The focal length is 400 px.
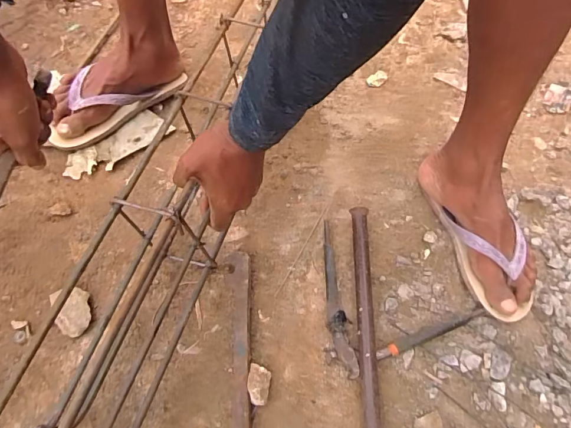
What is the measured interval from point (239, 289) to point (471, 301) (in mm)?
316

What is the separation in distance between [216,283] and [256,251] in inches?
2.94

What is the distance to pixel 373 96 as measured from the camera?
728mm

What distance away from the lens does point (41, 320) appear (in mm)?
543

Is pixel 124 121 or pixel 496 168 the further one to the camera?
pixel 124 121

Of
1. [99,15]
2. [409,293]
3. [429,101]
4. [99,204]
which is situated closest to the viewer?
[409,293]

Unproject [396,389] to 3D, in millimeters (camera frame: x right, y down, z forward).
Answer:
(138, 218, 498)

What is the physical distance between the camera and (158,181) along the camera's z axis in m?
0.636

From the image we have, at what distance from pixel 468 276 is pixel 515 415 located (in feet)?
0.574

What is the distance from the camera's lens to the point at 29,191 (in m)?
0.611

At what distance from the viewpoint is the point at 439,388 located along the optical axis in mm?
498

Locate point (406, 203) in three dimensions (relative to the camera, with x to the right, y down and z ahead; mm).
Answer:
(186, -16, 618)

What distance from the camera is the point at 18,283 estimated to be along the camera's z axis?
1.841 feet

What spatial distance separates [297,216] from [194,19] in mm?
483

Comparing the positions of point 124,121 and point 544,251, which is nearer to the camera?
point 544,251

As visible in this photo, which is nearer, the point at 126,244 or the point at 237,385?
the point at 237,385

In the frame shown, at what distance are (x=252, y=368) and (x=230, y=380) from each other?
0.098 feet

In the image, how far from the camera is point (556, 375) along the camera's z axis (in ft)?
1.673

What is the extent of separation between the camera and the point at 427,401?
0.493 meters

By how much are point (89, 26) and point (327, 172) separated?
21.62 inches

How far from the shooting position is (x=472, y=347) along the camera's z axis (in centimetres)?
52.4

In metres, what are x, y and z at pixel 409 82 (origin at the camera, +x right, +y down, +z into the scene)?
(0.227, -0.241, 0.738)

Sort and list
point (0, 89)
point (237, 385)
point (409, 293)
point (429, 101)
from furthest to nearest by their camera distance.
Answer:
point (429, 101), point (409, 293), point (237, 385), point (0, 89)
